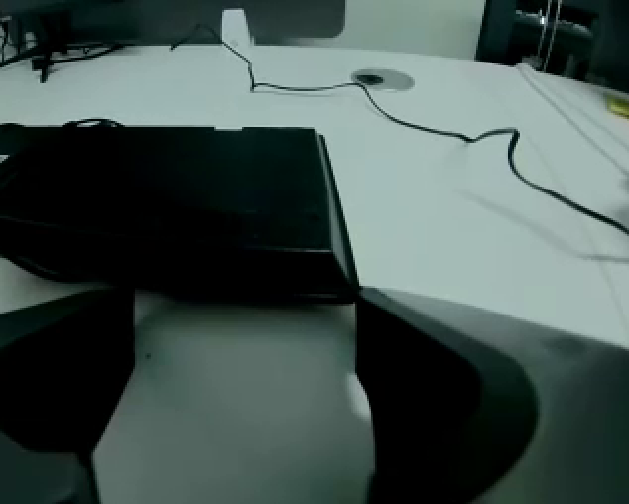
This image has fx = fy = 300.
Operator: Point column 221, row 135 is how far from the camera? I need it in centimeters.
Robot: Approx. 12.3 cm
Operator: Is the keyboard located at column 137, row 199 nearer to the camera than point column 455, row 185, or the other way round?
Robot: The keyboard located at column 137, row 199
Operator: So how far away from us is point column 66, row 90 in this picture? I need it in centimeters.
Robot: Approx. 25.6 cm
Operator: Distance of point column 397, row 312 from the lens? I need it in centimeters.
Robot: Approx. 7.7 cm
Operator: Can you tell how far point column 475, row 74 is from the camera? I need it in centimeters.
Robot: Approx. 31.9 cm
